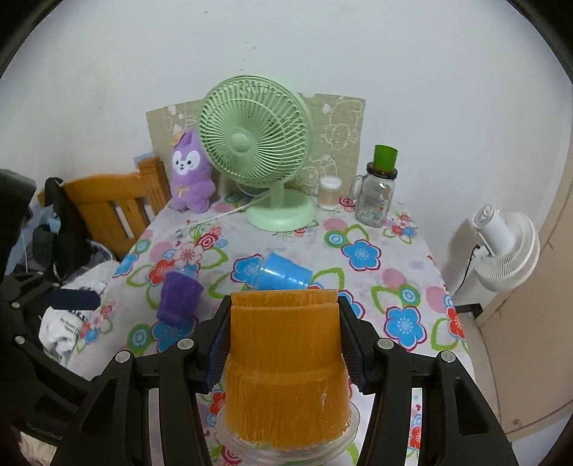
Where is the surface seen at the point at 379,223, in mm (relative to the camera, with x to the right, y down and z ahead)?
(224, -52, 486)

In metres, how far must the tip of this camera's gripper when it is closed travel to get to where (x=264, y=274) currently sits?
0.196

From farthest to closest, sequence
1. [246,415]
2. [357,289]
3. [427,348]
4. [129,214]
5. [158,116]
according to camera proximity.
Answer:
1. [129,214]
2. [158,116]
3. [357,289]
4. [427,348]
5. [246,415]

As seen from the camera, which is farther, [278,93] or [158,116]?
[158,116]

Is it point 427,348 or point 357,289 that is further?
point 357,289

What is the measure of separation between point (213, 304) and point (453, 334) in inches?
16.68

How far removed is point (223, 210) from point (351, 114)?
41.6 cm

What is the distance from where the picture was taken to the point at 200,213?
1.829ft

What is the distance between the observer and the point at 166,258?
432 millimetres

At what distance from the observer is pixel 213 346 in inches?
2.90

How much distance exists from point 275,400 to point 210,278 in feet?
1.130

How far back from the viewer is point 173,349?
0.223ft

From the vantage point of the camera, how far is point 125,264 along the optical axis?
0.414 meters

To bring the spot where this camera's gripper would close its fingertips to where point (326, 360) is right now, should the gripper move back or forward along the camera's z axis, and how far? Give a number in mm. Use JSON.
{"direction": "back", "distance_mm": 46}

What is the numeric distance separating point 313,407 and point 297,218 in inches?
17.56

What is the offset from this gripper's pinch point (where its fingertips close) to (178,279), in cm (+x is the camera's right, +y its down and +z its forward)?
(-16.1, 1.5, 17.5)

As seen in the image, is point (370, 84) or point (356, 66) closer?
point (356, 66)

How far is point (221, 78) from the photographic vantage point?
418 mm

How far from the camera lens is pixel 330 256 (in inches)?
16.96

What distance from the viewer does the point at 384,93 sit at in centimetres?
41.0

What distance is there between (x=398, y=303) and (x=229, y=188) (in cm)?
53.9

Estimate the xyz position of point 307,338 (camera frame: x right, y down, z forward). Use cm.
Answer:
(0.9, 3.7, 8.3)

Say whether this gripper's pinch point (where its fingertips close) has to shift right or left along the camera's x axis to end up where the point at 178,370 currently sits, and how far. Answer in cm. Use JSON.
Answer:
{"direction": "left", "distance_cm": 3.6}

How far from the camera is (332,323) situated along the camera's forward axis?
0.294ft

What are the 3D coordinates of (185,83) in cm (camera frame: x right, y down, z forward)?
(-26.1, -42.5, 42.2)

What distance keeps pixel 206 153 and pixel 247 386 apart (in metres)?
0.426

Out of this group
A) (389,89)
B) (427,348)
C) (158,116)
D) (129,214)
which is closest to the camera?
(427,348)
